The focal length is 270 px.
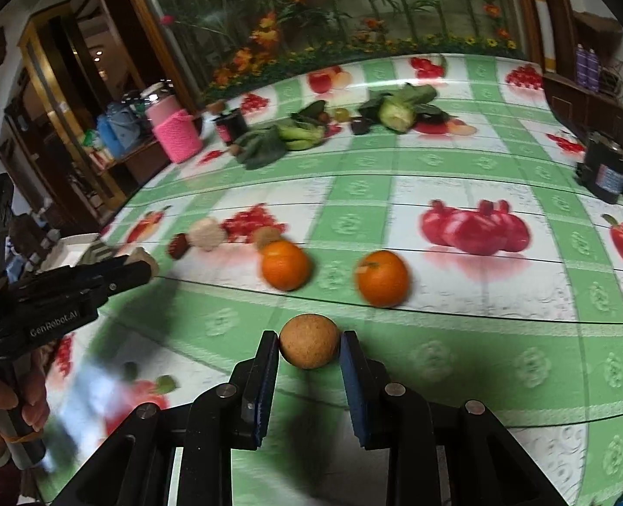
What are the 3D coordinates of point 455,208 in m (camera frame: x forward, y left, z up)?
(0.188, -0.114, 0.037)

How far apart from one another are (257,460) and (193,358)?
84 millimetres

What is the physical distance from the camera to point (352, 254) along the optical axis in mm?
184

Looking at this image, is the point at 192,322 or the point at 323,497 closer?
the point at 323,497

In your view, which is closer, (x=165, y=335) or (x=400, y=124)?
(x=165, y=335)

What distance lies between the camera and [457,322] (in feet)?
0.42

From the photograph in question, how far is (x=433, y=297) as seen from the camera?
0.14 metres

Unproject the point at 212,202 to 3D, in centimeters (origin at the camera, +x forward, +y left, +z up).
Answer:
(30.7, 11.9, 6.3)

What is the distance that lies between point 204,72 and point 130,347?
1535 mm

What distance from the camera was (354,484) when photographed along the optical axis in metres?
0.08

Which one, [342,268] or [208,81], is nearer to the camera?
[342,268]

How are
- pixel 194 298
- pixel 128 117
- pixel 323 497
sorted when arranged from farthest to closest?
pixel 128 117
pixel 194 298
pixel 323 497

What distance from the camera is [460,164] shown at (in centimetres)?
22.7

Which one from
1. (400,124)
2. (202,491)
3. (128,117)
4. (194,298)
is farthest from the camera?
(128,117)

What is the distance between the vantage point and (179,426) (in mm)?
60

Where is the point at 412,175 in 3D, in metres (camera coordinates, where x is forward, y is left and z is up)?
(0.231, -0.094, 0.073)

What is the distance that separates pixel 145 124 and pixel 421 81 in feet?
5.39

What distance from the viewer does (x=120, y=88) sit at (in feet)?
4.50

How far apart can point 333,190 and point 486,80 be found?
39.8 centimetres

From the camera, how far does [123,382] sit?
15.2 cm

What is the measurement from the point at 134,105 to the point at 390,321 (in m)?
1.89

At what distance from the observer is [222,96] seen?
47.92 inches

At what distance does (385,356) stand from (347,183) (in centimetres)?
17.0
